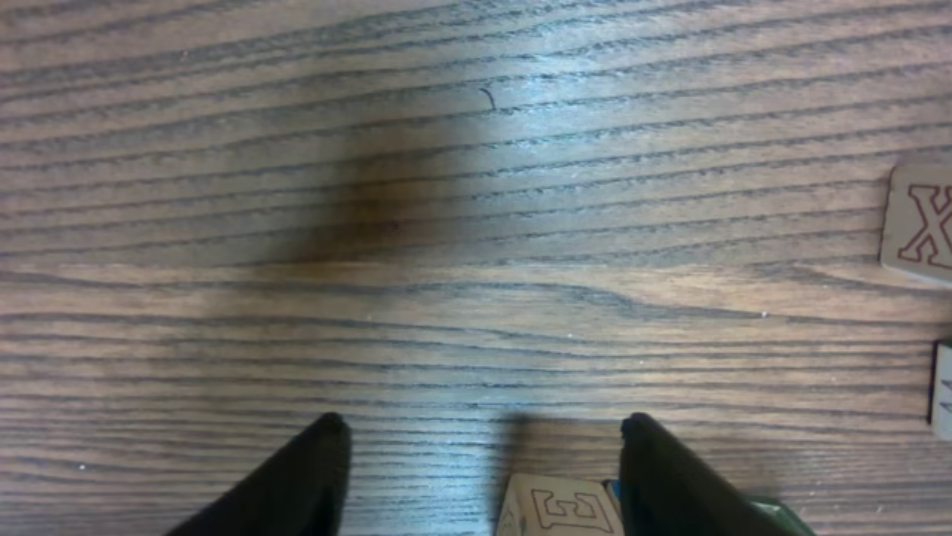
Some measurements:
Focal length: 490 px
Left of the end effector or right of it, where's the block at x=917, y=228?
Right.
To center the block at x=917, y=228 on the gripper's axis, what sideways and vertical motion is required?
Right: 118 mm and up: 26 mm.
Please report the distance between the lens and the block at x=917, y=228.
128 mm.
